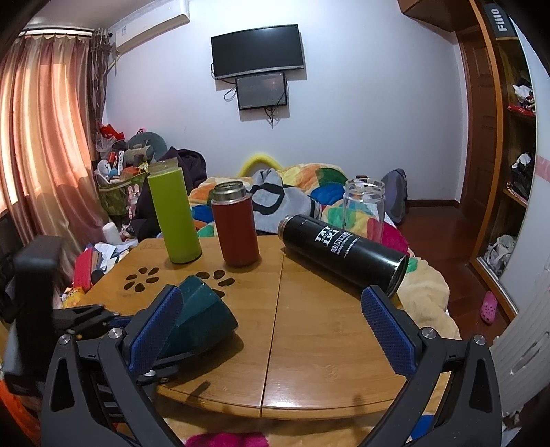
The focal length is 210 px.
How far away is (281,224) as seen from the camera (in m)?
0.35

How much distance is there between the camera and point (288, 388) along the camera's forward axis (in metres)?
0.15

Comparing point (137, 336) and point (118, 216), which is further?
point (118, 216)

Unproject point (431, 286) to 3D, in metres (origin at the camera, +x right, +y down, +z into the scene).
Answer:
(0.336, 0.122, 0.338)

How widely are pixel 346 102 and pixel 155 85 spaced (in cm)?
177.7

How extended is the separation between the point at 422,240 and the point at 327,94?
1.41 meters

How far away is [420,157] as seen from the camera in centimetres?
160.9

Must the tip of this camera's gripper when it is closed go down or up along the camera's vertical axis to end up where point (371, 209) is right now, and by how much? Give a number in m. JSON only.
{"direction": "up", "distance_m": 0.063}

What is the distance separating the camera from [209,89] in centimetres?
151.8

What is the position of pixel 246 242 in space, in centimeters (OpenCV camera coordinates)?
(-3.6, 2.1, 32.2)

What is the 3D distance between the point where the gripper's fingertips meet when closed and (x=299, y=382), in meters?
0.11

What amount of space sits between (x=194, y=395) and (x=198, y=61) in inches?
84.02

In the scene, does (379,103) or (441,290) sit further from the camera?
(379,103)

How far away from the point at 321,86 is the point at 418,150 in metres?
1.09

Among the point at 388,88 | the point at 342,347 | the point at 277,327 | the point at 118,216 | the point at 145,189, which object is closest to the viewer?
the point at 342,347

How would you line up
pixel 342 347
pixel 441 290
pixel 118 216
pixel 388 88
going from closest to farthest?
1. pixel 342 347
2. pixel 441 290
3. pixel 388 88
4. pixel 118 216

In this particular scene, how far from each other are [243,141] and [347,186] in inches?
64.52

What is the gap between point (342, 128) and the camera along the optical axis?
1.60 m

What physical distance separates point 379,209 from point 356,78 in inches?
68.67

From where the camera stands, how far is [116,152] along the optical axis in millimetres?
1606

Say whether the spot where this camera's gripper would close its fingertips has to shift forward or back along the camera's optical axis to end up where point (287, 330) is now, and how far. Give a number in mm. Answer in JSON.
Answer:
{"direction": "forward", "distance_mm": 85}

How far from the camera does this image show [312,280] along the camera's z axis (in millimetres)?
290

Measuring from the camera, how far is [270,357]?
18.4 cm

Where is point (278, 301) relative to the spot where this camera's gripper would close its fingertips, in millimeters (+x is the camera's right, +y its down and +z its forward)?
(9, 56, 131)

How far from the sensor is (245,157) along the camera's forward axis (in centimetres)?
181.5

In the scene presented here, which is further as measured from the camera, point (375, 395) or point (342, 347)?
point (342, 347)

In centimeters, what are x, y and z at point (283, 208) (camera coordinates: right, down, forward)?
(3.9, -5.8, 62.5)
